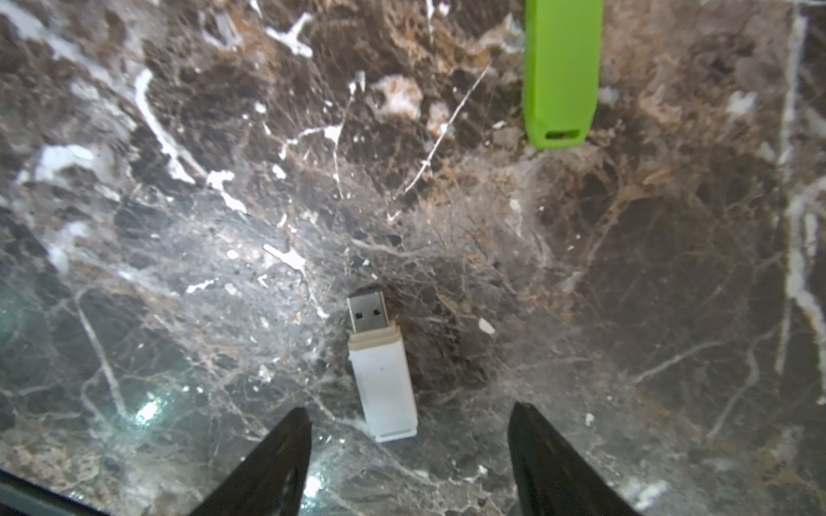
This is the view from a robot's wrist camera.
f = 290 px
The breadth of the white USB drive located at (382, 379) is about 1.9 cm.
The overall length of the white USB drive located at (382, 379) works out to 5.4 cm.
